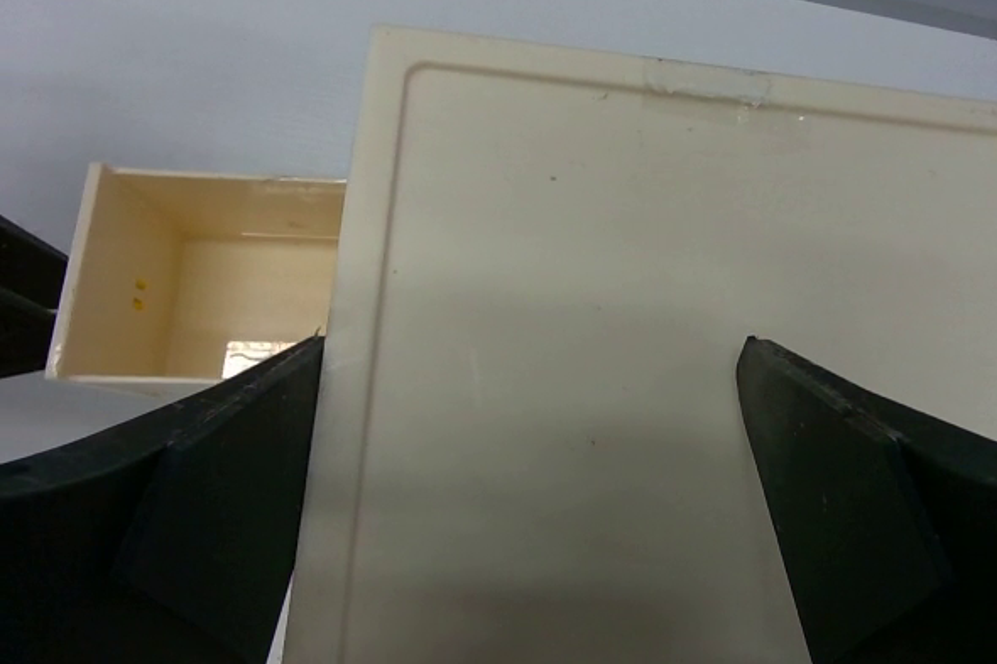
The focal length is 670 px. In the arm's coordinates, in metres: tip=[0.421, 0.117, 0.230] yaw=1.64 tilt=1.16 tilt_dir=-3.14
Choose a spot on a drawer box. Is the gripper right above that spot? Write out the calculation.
Drawer box: pixel (200, 274)
Where the gripper would land: (534, 352)
Offset right in the picture ≈ -0.125 m
Offset up in the picture ≈ 0.054 m
Picture right, in the arm's axes = (cos(yaw), sin(yaw)) = (cos(1.64), sin(1.64)) = (-0.069, 0.998)
Picture up, in the arm's axes = (-sin(yaw), cos(yaw)) = (-0.998, -0.069)
Move = offset right * picture right + offset up * picture up = -0.125 * (-0.069, 0.998) + 0.054 * (-0.998, -0.069) = (-0.045, -0.128) m
Target = tip + move = (0.421, 0.117) + (-0.045, -0.128) = (0.376, -0.011) m
Distance to move = sqrt((-0.045)^2 + (-0.128)^2) = 0.136 m
Lined up (within 0.02 m)? 0.136 >= 0.02, so no
